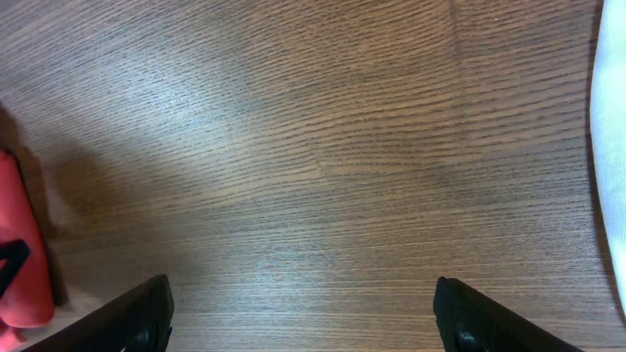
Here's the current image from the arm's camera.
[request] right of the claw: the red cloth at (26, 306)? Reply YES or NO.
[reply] NO
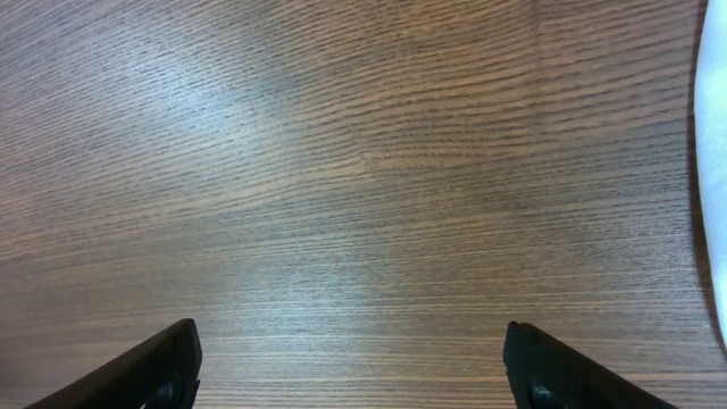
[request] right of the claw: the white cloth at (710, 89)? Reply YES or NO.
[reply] YES
